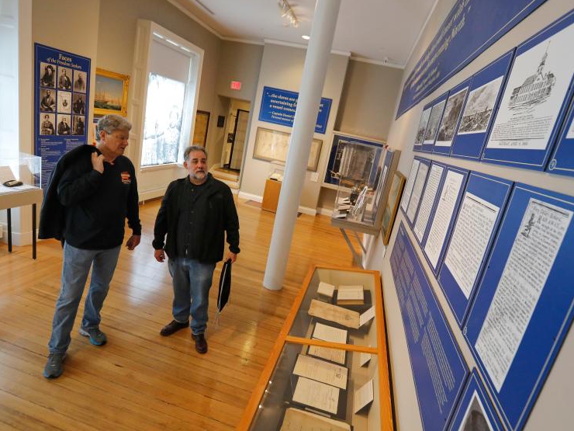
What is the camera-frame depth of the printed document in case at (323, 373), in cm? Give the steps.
Edges: (295, 363), (347, 379)
Physical size across the line of sight ≈ 28.6 cm
Apparent size = √((347 - 295)² + (379 - 363)²) = 54 px
Focal length ≈ 350 px
Distance from the camera = focal length · physical size / apparent size = 350 · 28.6 / 54 = 185.4 cm
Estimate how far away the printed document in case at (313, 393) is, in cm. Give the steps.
Edges: (294, 388), (338, 402)
Physical size across the line of sight ≈ 22.1 cm
Apparent size = √((338 - 294)² + (402 - 388)²) = 46 px
Distance from the camera = focal length · physical size / apparent size = 350 · 22.1 / 46 = 168.2 cm
